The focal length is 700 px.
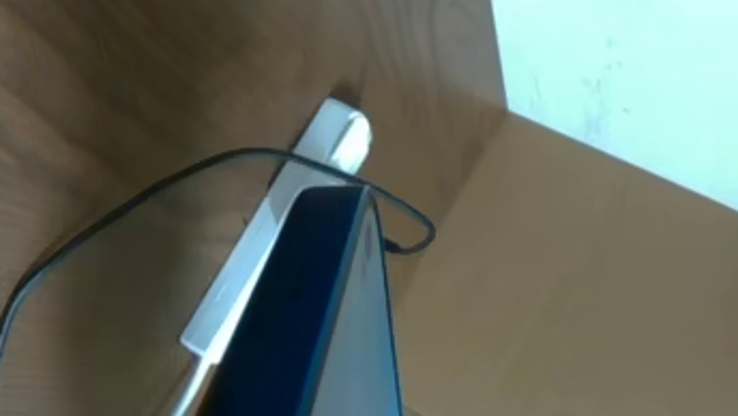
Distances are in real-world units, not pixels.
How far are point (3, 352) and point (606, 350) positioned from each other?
25.23 inches

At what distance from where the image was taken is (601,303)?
0.817m

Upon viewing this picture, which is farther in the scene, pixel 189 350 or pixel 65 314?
pixel 189 350

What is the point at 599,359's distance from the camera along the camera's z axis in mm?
796

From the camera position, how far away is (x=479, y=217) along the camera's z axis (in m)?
0.895

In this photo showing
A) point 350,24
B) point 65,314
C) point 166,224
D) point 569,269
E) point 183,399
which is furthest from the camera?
point 569,269

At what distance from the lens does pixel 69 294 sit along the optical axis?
39.0 centimetres

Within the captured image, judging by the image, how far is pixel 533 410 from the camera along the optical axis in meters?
0.798

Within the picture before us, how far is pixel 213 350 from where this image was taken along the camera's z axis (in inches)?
19.98

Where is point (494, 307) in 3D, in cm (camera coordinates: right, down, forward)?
(15.7, 12.4, 85.1)

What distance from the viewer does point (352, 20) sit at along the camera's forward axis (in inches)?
20.13

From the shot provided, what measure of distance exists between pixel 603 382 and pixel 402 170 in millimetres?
348

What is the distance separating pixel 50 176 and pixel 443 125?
1.597 ft

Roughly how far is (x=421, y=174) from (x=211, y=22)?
0.417m

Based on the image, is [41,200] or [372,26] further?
[372,26]

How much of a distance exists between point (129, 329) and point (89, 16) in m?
0.209

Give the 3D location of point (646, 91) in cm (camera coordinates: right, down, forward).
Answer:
(28.6, -12.1, 69.7)

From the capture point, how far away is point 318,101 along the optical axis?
527 millimetres

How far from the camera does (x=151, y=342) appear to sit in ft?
1.573

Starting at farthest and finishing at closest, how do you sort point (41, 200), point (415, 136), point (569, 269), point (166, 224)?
point (569, 269), point (415, 136), point (166, 224), point (41, 200)

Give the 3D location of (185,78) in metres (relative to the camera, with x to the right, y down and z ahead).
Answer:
(-0.097, -0.069, 0.391)

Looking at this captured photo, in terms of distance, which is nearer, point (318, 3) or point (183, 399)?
point (318, 3)

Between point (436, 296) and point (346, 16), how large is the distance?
1.498 ft
